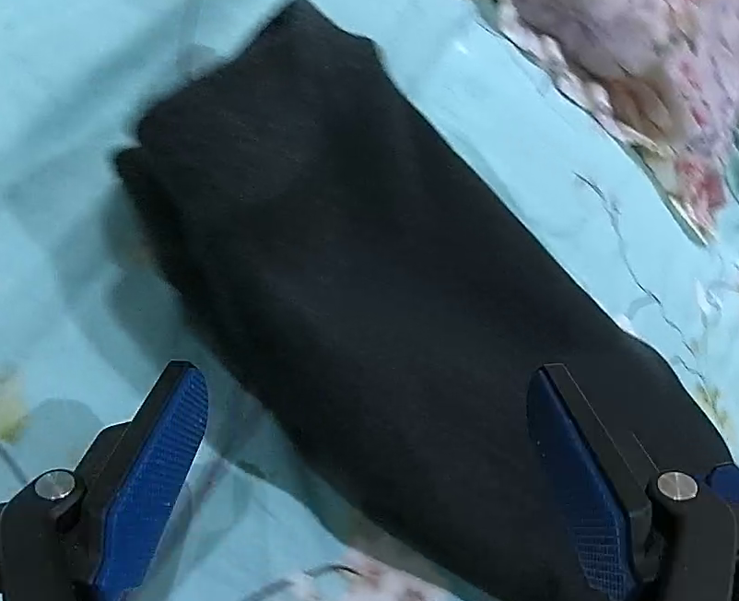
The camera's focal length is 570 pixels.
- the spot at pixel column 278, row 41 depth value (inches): 6.0
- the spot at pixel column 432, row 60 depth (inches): 12.2
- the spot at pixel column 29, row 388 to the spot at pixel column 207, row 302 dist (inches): 2.2
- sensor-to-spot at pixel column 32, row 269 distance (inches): 5.4
